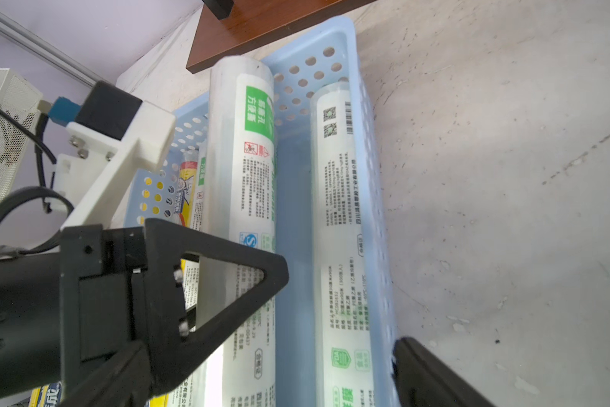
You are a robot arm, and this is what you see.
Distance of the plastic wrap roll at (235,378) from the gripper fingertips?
6.2 cm.
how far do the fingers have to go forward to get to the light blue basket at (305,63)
17.0 cm.
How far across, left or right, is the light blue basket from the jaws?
2.7 cm to the right.
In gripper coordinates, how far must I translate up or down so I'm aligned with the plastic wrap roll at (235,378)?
5.3 cm down.
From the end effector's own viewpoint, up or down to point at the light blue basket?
Up.
